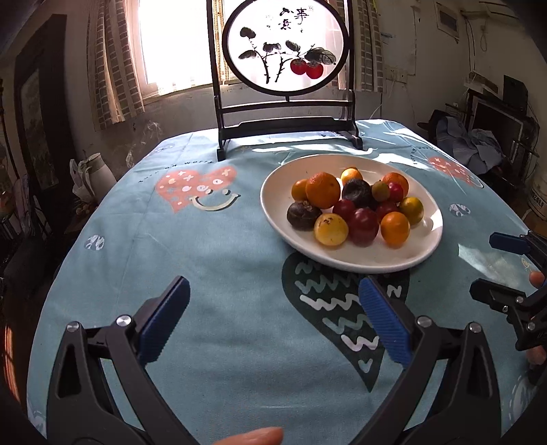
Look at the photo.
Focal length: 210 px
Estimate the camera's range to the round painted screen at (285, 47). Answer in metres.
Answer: 0.378 meters.
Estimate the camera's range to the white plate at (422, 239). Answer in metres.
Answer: 0.217 meters.
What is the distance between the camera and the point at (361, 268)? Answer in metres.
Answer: 0.171 meters.
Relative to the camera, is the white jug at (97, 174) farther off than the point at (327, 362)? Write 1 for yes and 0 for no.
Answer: 1
